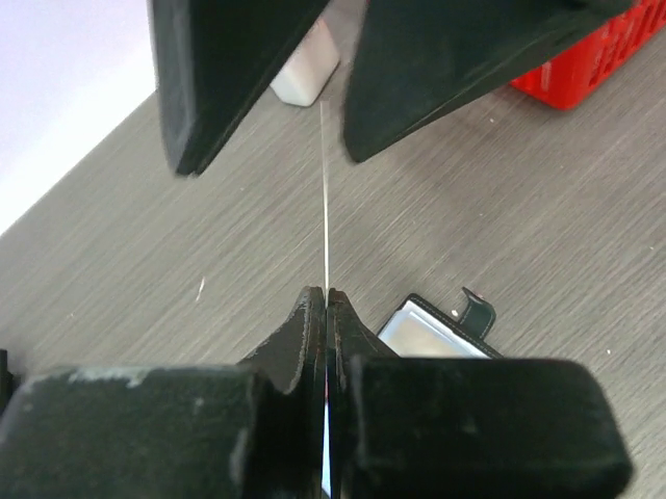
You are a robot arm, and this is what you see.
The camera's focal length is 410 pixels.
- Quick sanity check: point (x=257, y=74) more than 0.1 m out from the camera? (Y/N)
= N
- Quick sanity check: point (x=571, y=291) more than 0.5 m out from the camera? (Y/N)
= N
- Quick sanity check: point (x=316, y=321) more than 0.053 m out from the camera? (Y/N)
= Y
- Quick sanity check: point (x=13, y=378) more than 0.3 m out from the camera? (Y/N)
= Y
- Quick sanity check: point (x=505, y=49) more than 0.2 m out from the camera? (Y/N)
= N
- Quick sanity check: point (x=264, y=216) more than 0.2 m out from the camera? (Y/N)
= Y
